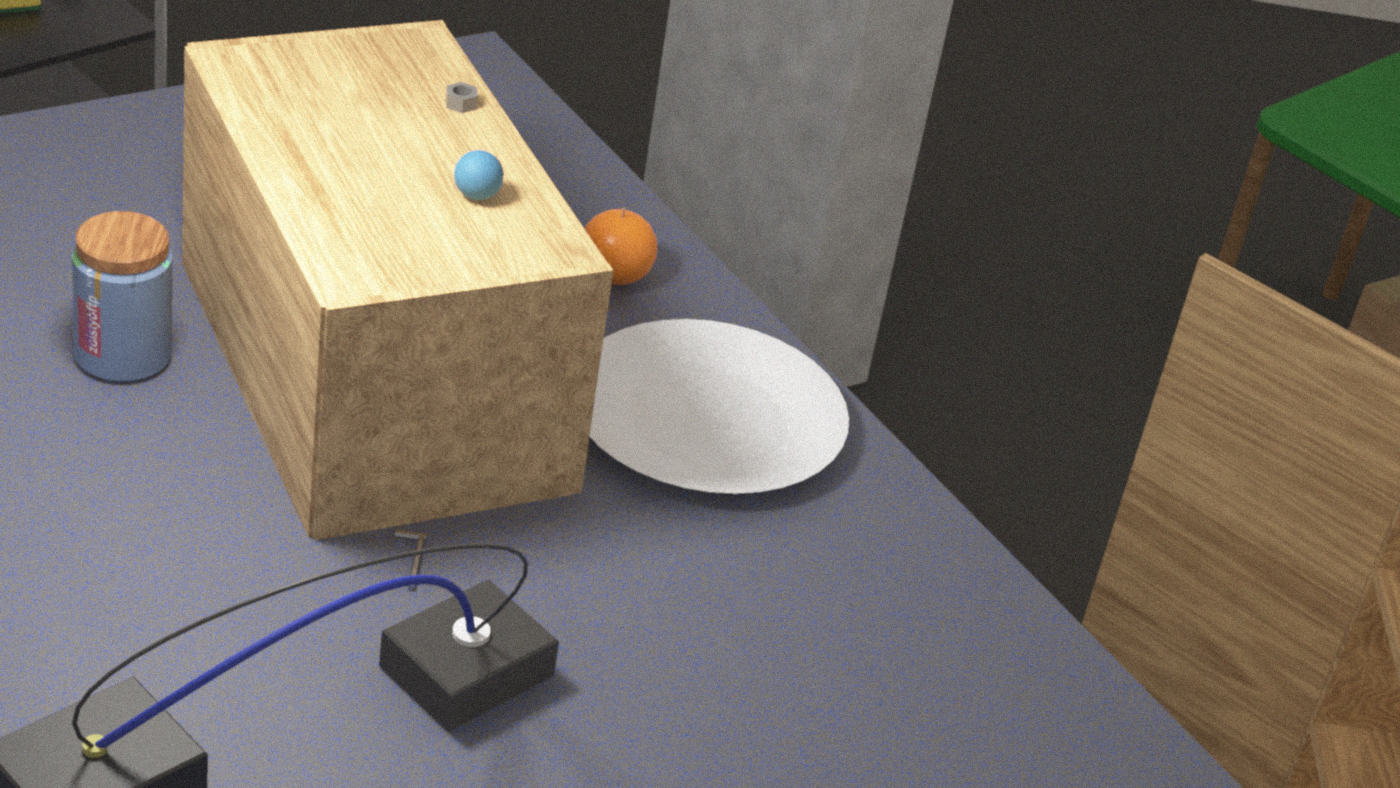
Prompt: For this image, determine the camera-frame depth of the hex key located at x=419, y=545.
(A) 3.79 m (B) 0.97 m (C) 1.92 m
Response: (C)

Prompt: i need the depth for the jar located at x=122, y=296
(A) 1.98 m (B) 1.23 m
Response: (A)

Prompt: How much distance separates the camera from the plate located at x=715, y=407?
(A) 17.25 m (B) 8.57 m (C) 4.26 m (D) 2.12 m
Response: (D)

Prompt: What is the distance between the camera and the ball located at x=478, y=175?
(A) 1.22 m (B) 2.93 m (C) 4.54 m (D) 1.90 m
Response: (D)

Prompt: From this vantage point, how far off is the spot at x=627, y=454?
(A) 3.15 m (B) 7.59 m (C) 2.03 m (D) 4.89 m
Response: (C)

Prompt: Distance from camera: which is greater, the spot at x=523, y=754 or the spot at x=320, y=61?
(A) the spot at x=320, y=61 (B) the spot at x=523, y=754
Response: (A)

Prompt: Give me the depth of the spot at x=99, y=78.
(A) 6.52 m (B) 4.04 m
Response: (B)

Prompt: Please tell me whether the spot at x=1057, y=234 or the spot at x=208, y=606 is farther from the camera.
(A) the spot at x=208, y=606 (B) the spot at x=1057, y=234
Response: (B)

